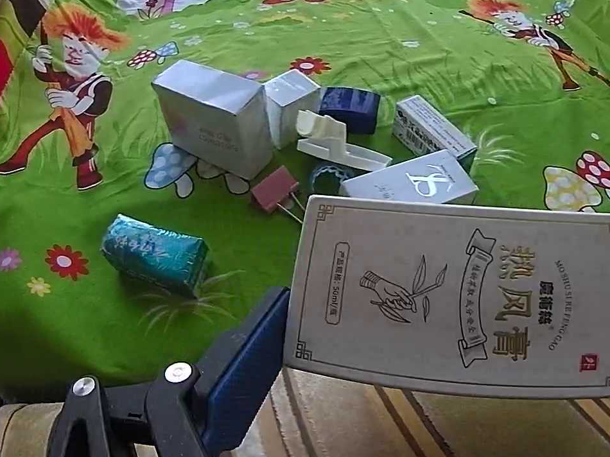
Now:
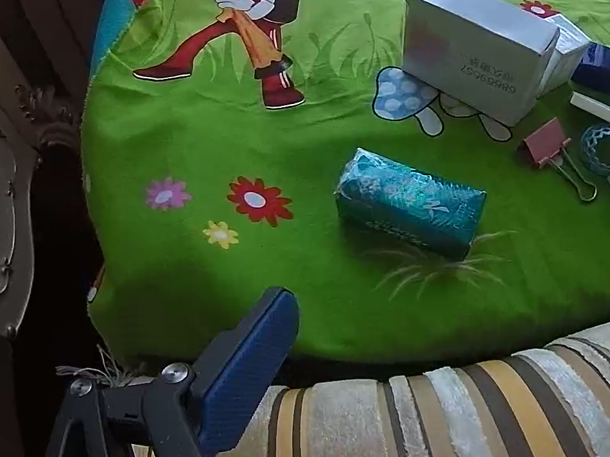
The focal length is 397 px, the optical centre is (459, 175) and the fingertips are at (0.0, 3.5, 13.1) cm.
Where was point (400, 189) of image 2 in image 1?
[139, 242]
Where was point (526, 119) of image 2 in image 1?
[264, 170]
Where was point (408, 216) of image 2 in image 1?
[145, 263]
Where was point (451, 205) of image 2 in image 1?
[172, 252]
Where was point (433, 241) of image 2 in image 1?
[166, 283]
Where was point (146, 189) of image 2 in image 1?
out of view
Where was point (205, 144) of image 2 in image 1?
[32, 221]
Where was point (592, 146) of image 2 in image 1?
[312, 185]
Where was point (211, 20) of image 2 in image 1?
[44, 120]
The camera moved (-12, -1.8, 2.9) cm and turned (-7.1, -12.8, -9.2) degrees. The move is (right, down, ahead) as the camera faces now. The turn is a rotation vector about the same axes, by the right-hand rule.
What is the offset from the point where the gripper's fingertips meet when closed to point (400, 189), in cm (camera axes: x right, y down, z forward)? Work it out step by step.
In image 1: (139, 242)
Lens distortion: too large to triangulate
Depth by eye ≈ 18.7 cm
Right of the camera = (x - centre x) * depth / focal length = (400 - 459) * 18.7 / 397 = -2.8 cm
Down from the camera = (y - centre y) * depth / focal length = (189 - 175) * 18.7 / 397 = 0.7 cm
Offset = (right, down, depth) - fingertips = (-2.8, 0.7, 18.7) - (0.0, 3.5, 13.1) = (-2.8, -2.8, 5.6) cm
Between the fingers? no
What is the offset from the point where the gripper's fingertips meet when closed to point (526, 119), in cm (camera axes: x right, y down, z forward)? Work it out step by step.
In image 1: (264, 170)
Lens distortion: too large to triangulate
Depth by eye ≈ 26.1 cm
Right of the camera ≈ 4.5 cm
Down from the camera ≈ -3.8 cm
Offset = (right, down, depth) - fingertips = (4.5, -3.8, 26.1) - (0.0, 3.5, 13.1) = (4.5, -7.3, 13.0) cm
Between the fingers? no
